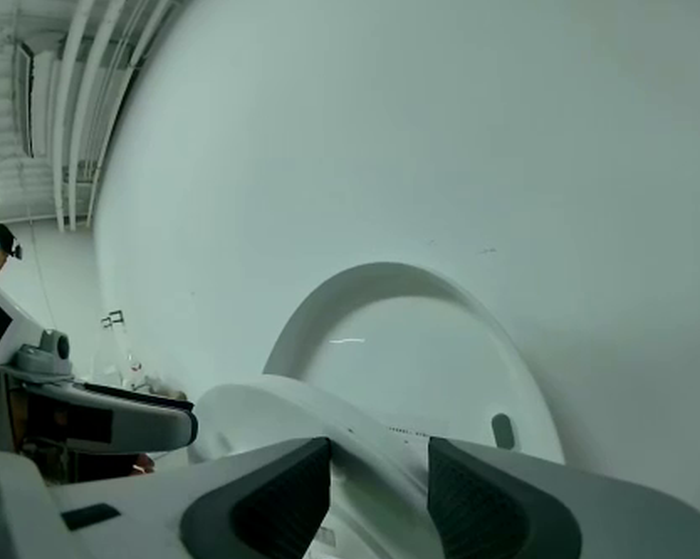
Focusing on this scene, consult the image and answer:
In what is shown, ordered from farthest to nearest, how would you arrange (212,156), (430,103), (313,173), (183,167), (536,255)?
(183,167) → (212,156) → (313,173) → (430,103) → (536,255)

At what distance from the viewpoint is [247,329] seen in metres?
0.547

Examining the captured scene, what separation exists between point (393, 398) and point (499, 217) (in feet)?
0.805

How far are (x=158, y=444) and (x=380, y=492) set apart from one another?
0.132m

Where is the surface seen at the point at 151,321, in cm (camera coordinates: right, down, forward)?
(-89.3, 16.2, 97.8)

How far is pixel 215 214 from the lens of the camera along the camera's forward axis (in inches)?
23.48

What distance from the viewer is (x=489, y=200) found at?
0.872ft

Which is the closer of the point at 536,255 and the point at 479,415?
the point at 479,415

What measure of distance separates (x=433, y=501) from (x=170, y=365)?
3.784 ft

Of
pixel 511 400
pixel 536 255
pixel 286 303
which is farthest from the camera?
pixel 286 303

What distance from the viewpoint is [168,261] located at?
0.801 metres

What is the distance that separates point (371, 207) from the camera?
0.353 m

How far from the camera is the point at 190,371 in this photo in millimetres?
768

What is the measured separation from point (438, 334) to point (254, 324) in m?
0.413

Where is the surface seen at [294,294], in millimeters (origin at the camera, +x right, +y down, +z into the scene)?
(-100, 26, 450)

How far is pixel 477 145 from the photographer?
0.268m

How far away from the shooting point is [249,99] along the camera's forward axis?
1.663 feet

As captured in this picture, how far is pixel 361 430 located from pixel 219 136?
2.398ft

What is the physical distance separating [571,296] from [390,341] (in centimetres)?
21.5

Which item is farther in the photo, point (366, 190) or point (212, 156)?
point (212, 156)

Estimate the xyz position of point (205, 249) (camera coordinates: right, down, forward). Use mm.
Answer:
(-383, -87, 634)

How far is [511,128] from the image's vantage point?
24.4 centimetres

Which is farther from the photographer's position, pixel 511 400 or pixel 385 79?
pixel 385 79
